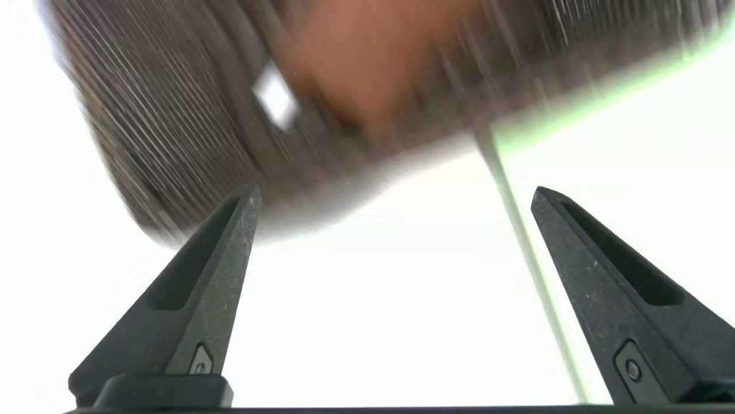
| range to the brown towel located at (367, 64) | 0.266 m |
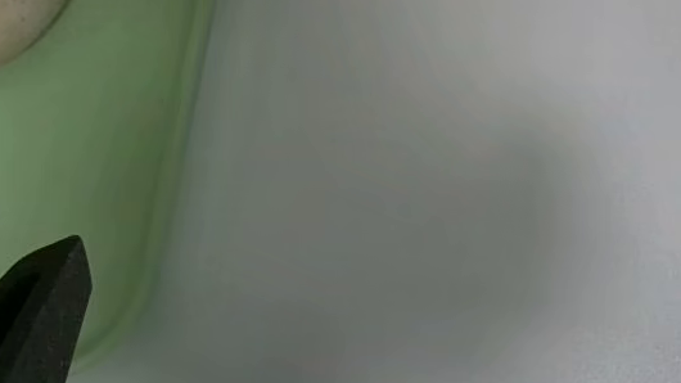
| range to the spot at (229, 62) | 0.220 m |
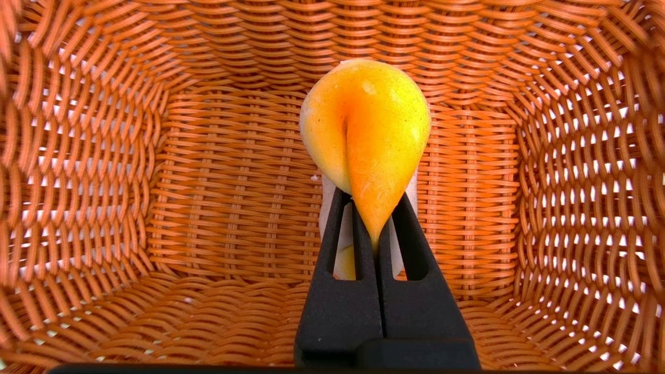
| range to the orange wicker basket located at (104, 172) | 0.185 m |
